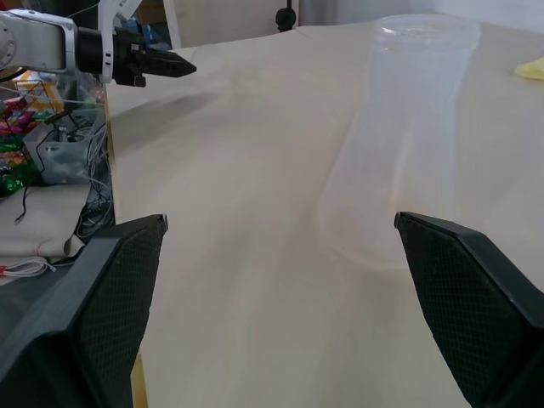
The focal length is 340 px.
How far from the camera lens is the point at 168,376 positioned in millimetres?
169

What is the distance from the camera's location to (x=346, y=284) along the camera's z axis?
0.206m

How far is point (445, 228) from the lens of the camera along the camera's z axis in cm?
7.9

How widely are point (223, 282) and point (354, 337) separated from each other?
0.277 feet

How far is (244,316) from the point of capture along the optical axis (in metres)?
0.193

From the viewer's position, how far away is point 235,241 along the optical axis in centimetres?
24.0

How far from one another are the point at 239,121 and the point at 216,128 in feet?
0.102

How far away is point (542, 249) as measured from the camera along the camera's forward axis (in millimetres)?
220

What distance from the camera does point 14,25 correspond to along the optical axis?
0.327 m

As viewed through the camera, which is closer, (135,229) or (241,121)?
(135,229)

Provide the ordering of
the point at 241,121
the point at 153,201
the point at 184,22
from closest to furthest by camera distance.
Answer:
the point at 153,201 < the point at 241,121 < the point at 184,22

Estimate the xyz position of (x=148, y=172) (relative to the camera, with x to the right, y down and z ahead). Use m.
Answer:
(-0.115, -0.029, 0.322)

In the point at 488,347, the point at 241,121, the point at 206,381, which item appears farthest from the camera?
the point at 241,121

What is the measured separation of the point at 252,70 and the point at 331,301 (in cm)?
44.5

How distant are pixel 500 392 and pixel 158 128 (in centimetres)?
38.9

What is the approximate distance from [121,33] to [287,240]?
32.5 cm

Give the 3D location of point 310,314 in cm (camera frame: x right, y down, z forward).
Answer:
(2.5, 6.3, 19.1)

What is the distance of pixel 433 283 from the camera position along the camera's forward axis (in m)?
0.081

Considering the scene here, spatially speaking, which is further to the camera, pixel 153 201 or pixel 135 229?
pixel 153 201

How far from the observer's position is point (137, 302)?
7.6 centimetres

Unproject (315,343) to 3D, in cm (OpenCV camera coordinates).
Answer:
(2.5, 7.5, 17.7)

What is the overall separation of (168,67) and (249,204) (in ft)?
0.877

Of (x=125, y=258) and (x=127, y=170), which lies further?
(x=127, y=170)
